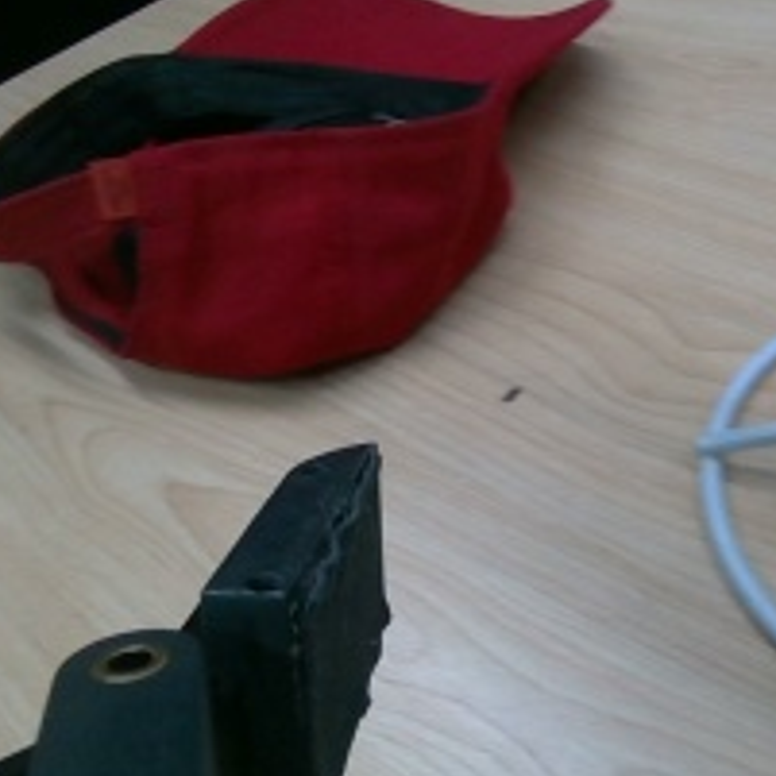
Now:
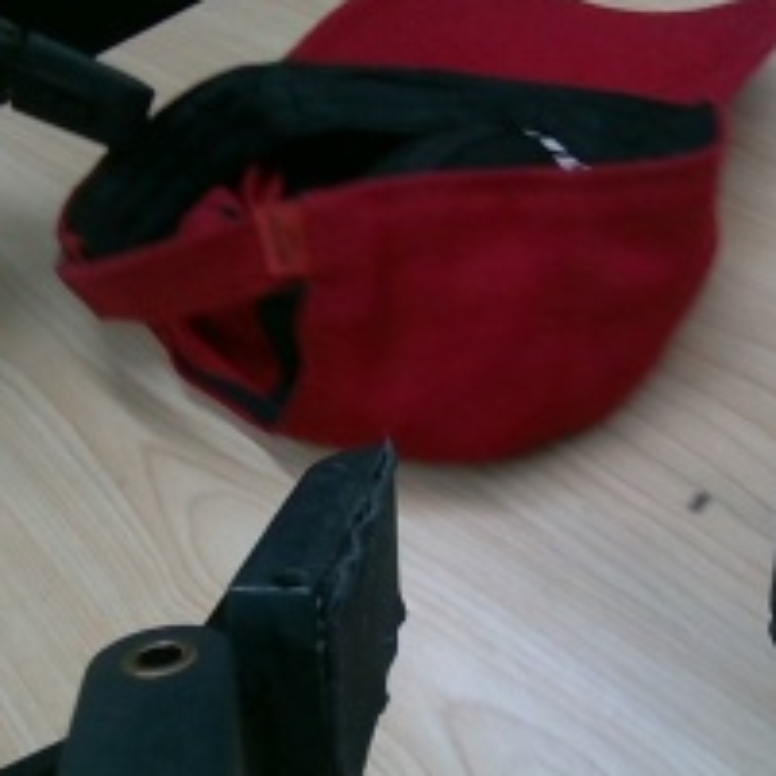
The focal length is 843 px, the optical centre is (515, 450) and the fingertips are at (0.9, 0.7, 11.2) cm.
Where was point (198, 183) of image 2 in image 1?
[93, 153]
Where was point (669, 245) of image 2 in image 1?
[434, 189]
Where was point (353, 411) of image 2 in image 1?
[178, 334]
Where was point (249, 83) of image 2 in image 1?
[140, 70]
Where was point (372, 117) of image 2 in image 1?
[248, 102]
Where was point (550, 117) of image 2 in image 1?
[402, 103]
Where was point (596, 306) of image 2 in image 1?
[378, 242]
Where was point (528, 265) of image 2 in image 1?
[318, 209]
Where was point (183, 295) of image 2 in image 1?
[41, 238]
